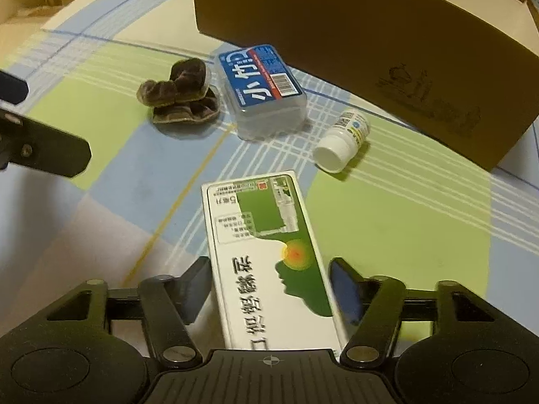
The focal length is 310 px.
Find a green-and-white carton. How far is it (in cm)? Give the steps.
Location: (272, 259)
Edge pixels: (213, 276), (320, 259)
Apparent span = √((320 − 213)² + (276 − 259)²) = 108 px
Actual span ≈ 4.7 cm
Depth = focal length × actual span ÷ apparent span = 310 × 4.7 ÷ 108 = 13.5 cm
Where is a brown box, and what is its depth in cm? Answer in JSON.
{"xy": [355, 25], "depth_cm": 21.4}
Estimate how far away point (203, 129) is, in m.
0.241
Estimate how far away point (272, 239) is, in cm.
13.8
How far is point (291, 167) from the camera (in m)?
0.225
